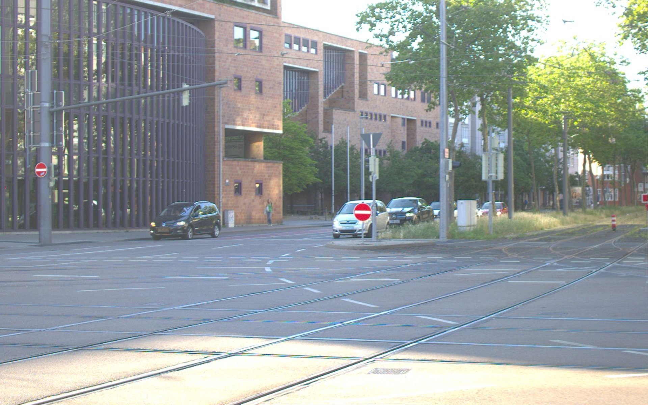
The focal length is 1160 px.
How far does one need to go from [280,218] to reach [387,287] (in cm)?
5258

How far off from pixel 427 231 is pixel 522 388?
3723cm

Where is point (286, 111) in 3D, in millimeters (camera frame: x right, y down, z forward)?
(-2389, -5777, 77464)

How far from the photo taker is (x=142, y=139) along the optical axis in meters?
60.0

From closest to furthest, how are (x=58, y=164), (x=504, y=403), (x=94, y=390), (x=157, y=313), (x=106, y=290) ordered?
1. (x=504, y=403)
2. (x=94, y=390)
3. (x=157, y=313)
4. (x=106, y=290)
5. (x=58, y=164)

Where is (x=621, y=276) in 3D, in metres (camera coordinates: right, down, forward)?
(6.25, 1.62, 24.14)

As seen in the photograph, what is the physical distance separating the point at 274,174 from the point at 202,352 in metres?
64.1

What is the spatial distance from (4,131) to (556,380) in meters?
46.9

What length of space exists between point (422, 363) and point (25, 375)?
12.5 ft

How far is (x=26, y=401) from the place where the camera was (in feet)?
30.6

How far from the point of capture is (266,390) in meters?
9.90

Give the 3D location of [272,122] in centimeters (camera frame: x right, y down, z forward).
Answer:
(-325, -495, 7598)

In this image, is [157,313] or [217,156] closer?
[157,313]

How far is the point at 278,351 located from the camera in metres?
12.4

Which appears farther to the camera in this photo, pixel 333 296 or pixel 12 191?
pixel 12 191

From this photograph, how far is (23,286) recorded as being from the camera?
22486mm

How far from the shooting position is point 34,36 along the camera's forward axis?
180ft

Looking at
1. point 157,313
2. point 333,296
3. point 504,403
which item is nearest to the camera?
point 504,403

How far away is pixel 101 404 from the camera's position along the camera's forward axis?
9.27 metres

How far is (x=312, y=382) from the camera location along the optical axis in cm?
1022

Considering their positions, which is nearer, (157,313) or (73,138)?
(157,313)

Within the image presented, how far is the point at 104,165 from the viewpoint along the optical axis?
5759 cm

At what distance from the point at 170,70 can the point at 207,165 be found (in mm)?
7526
